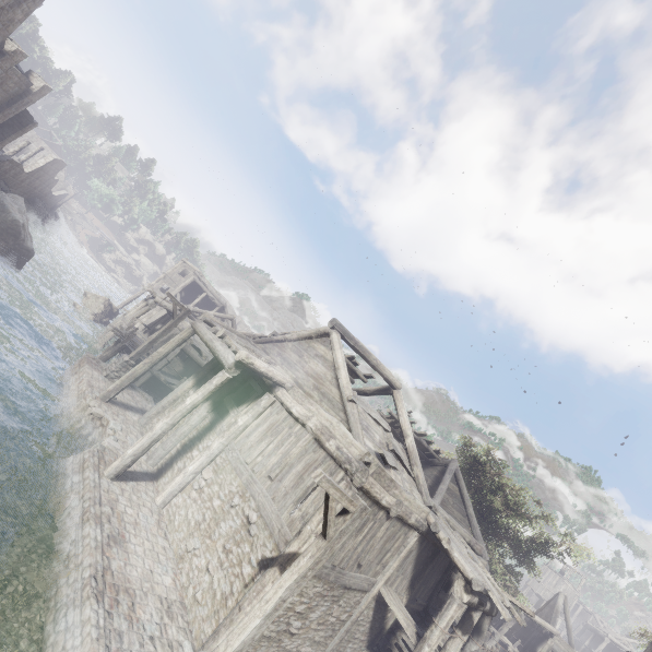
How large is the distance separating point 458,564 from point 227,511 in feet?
24.4

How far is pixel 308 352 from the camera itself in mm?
13483

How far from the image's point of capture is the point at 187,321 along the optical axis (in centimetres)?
2608

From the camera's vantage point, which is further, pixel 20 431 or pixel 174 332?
pixel 174 332

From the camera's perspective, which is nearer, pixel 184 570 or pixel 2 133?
pixel 184 570

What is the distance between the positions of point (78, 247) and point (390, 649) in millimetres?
68099

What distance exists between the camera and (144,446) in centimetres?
1064

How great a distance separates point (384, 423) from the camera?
12342 mm

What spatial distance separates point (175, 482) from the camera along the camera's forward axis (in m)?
11.6

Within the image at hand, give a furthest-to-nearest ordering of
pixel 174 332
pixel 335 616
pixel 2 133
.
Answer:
pixel 2 133, pixel 174 332, pixel 335 616

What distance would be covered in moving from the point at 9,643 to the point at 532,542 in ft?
91.1

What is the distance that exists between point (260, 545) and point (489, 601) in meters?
8.81

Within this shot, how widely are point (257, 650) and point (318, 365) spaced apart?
26.6 feet

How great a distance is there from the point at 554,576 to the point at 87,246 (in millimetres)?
93945

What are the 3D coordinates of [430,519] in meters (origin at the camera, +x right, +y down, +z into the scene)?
(3.70, 6.83, 12.14)

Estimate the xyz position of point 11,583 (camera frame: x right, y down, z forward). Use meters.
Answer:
(-6.28, 5.16, 6.95)

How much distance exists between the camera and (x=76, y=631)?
6344 mm

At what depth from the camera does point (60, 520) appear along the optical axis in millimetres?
9233

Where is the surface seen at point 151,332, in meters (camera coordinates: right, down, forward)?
(-14.46, 0.60, 29.11)

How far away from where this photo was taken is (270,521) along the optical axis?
9.33 metres

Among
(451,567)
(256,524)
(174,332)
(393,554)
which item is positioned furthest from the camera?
(174,332)

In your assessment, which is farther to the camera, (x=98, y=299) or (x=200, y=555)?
(x=98, y=299)

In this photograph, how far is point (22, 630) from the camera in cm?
641
